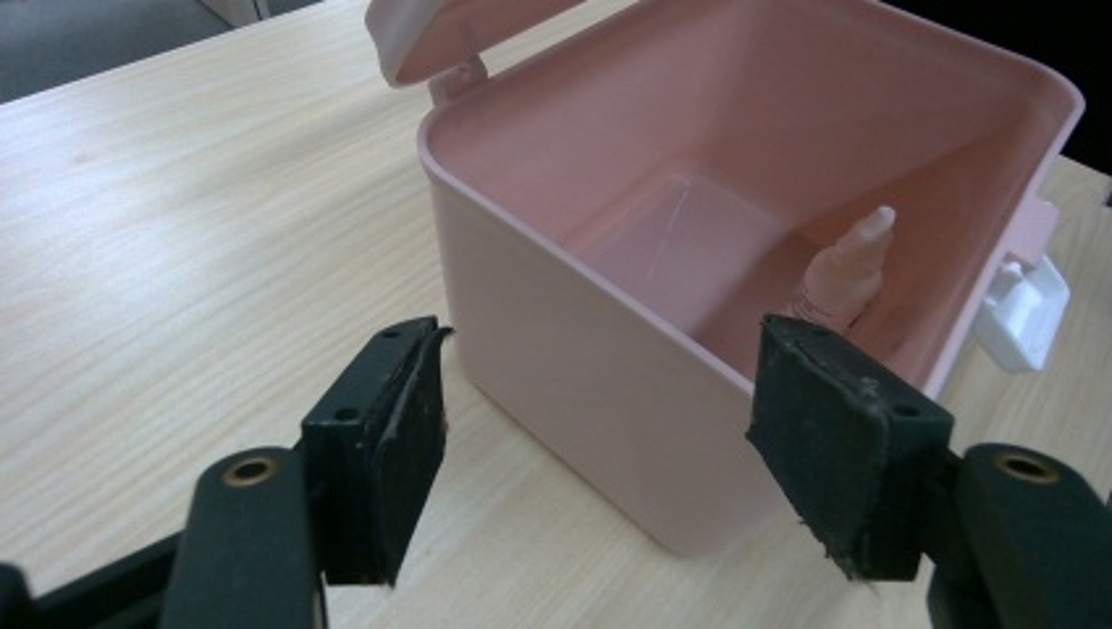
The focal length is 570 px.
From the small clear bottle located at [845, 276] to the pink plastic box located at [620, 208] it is 0.124 m.
